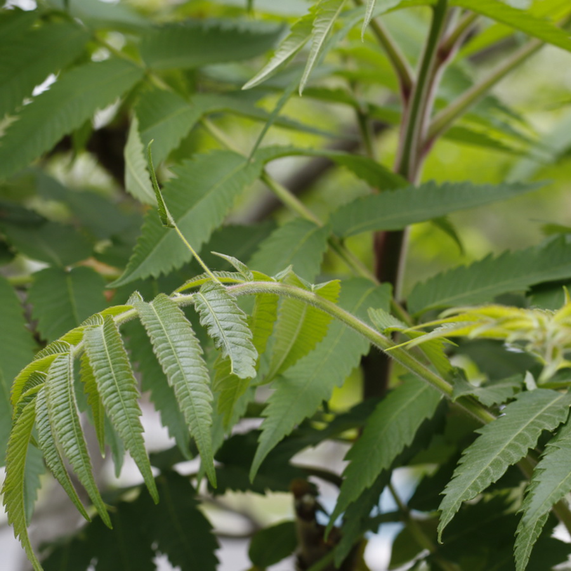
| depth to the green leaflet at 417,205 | 0.51 meters. |
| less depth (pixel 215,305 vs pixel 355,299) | Pixel 215,305. |
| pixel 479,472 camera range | 0.35 meters. |
